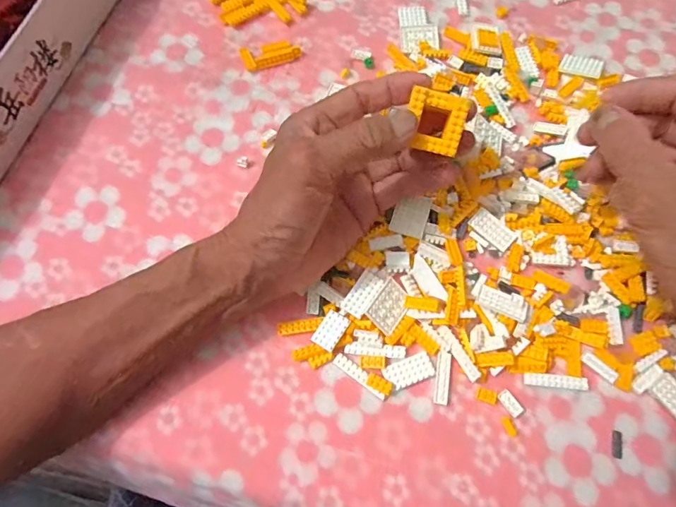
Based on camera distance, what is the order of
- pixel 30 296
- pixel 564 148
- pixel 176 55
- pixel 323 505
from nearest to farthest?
pixel 323 505 < pixel 30 296 < pixel 564 148 < pixel 176 55

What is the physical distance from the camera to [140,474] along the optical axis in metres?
0.282

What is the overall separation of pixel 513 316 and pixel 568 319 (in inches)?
1.60

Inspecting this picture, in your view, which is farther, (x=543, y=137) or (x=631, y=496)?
(x=543, y=137)

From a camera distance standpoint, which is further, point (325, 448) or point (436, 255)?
point (436, 255)

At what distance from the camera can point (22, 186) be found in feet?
1.086

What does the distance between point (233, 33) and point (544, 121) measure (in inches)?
10.74

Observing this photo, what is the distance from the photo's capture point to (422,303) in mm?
289

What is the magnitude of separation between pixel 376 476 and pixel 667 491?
0.173 meters

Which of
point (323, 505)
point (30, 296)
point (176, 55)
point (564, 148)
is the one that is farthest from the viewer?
point (176, 55)

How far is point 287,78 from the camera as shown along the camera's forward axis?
0.368 m

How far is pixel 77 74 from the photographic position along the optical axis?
1.208ft

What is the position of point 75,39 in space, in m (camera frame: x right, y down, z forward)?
(-0.214, -0.175, 0.359)

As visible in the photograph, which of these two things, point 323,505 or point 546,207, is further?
point 546,207

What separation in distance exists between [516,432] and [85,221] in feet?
1.076

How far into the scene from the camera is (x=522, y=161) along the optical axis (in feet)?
1.110

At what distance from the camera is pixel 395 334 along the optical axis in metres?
0.288

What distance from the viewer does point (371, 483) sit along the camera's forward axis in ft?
0.860

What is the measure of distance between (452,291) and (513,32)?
9.94 inches

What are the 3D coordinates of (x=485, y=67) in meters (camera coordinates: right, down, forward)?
(0.123, -0.155, 0.365)

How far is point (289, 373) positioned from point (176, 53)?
0.947 ft

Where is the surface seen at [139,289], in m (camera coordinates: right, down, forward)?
(-0.108, 0.020, 0.240)

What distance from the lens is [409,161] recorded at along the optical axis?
0.294 meters
